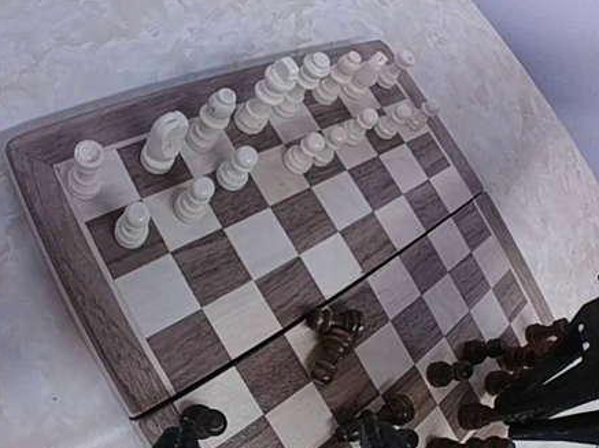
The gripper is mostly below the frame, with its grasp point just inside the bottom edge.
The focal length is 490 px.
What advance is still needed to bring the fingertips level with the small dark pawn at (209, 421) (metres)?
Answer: 0.059 m
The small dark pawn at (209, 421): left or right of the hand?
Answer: left
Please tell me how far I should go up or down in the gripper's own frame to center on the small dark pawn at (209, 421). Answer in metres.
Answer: 0.066 m down
